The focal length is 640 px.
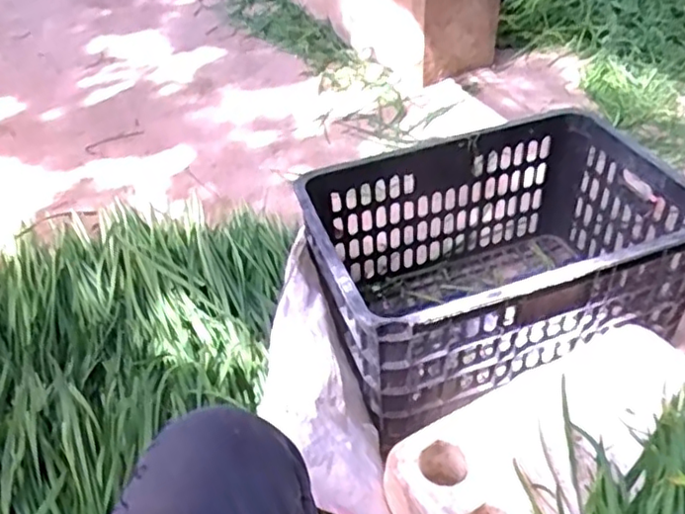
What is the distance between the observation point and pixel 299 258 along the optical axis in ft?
2.924

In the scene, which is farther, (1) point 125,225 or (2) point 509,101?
(2) point 509,101

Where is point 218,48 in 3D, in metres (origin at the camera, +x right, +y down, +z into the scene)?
(-0.368, -0.619, 1.898)

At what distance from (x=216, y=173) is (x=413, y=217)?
571mm

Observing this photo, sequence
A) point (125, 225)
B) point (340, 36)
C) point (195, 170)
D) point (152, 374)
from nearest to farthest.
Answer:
point (152, 374)
point (125, 225)
point (195, 170)
point (340, 36)

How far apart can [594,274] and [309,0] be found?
1.577 m

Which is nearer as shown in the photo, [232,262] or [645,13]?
[232,262]

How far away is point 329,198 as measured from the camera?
0.968 m

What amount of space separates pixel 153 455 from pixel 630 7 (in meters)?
1.712

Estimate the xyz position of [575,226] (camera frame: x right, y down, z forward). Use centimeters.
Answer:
(39.7, -5.1, 111.1)

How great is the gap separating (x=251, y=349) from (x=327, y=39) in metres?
1.283

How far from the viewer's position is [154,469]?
1.501 feet

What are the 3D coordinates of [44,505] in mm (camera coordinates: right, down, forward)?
(-315, 263, 668)

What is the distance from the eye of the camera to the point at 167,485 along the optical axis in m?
0.445

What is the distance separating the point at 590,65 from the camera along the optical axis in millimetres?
1634

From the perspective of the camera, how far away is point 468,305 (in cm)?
71.9

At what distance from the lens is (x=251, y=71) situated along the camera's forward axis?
1.762 m

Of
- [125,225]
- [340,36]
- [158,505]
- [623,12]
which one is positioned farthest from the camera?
[340,36]

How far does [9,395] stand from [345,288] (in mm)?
444

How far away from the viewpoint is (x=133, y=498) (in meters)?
0.446

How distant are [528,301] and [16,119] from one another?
1.385 metres

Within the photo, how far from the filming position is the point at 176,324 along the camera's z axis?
2.841 feet

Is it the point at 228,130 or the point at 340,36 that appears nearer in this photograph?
the point at 228,130
